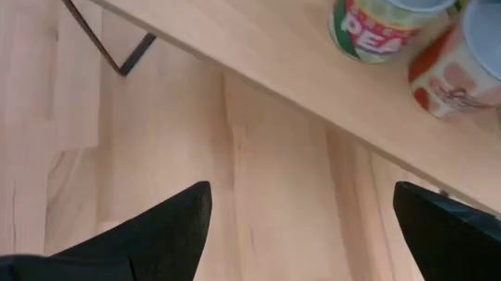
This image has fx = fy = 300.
TCP lateral offset to the can located at [497, 57] (centimeters; positive means left) = -11
gripper approach distance the can located at [497, 57] (centimeters) = 8
gripper-frame up/down to the can located at [497, 57] (centimeters; count up as positive) = 4
